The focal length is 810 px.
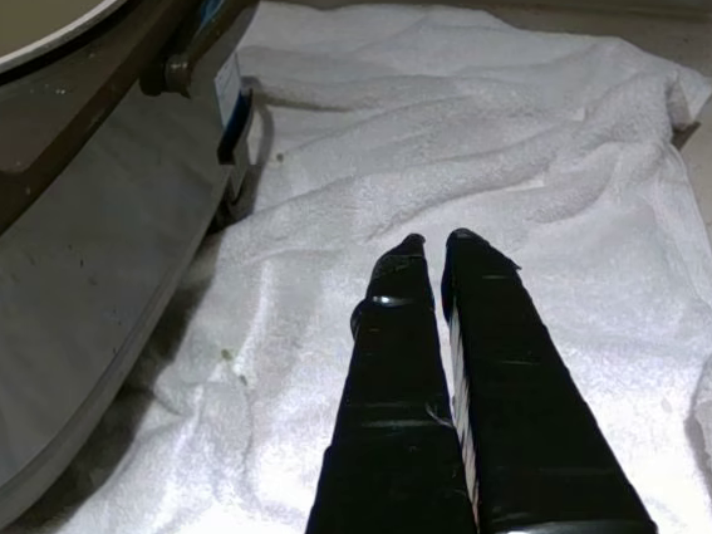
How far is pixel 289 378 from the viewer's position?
379mm

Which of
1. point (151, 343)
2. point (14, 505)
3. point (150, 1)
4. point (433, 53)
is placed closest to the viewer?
point (14, 505)

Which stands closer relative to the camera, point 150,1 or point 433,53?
point 150,1

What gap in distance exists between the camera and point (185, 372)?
0.387 meters

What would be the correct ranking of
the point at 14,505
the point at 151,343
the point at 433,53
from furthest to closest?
1. the point at 433,53
2. the point at 151,343
3. the point at 14,505

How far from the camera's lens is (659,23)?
1.988 feet

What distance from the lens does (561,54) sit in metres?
0.567

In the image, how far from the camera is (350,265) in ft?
1.424

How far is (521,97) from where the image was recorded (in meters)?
0.529

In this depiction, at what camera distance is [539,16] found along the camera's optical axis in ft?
2.039

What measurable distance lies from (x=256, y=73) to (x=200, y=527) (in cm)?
35.2

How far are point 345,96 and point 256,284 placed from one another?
0.185 meters

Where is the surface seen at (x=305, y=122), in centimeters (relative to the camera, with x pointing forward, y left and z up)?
(53.5, 3.2, 9.3)

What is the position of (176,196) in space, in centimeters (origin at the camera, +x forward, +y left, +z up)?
(35.6, 7.8, 3.0)

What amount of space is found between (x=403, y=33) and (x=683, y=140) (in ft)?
0.723

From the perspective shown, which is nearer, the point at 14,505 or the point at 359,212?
the point at 14,505

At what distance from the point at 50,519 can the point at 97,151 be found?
157 mm

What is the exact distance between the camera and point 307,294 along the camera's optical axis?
420 millimetres

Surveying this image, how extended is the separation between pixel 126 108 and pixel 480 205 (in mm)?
230

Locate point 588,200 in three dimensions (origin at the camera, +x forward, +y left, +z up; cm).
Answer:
(46.9, -13.7, 3.8)

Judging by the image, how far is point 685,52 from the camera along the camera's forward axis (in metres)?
0.586

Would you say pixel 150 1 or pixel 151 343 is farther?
pixel 151 343
